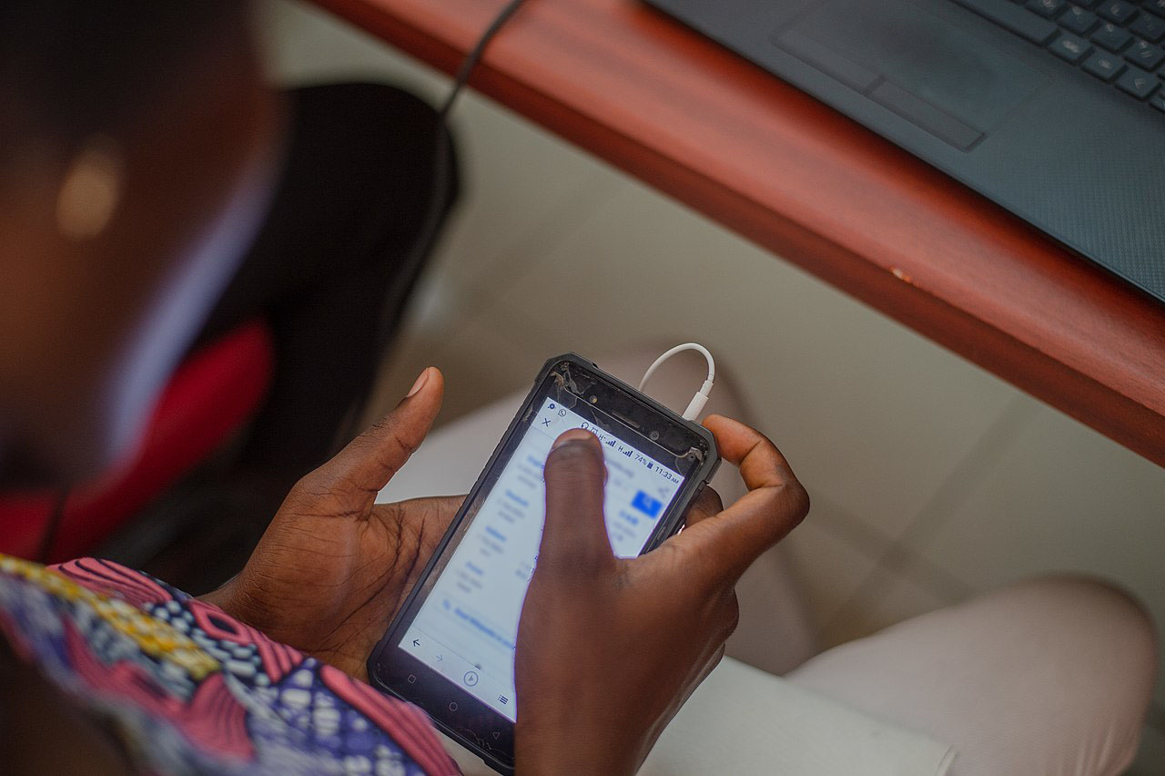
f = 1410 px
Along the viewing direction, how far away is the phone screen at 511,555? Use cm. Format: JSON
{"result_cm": 51.0}
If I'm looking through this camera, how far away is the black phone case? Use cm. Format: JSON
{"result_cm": 52.3}
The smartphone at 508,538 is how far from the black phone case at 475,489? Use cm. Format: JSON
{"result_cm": 2.4}
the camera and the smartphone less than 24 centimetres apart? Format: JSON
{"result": false}
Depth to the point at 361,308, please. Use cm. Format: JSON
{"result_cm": 75.1}
